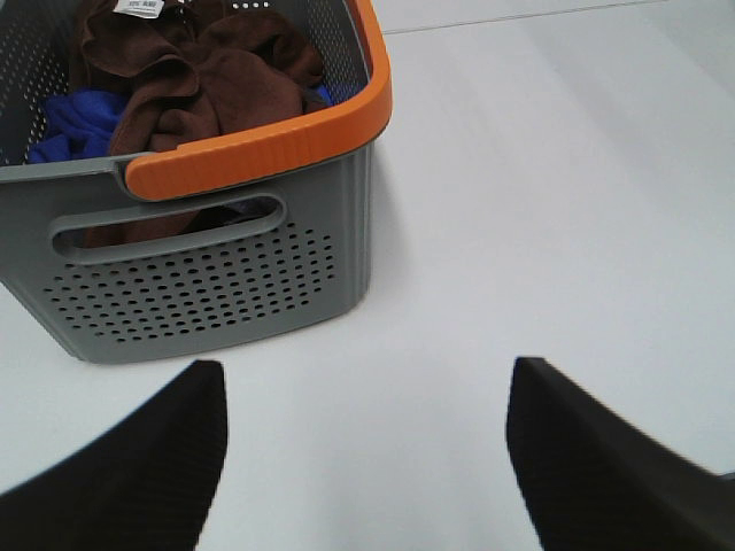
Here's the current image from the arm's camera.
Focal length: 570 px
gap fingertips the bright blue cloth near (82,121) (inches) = 16.5
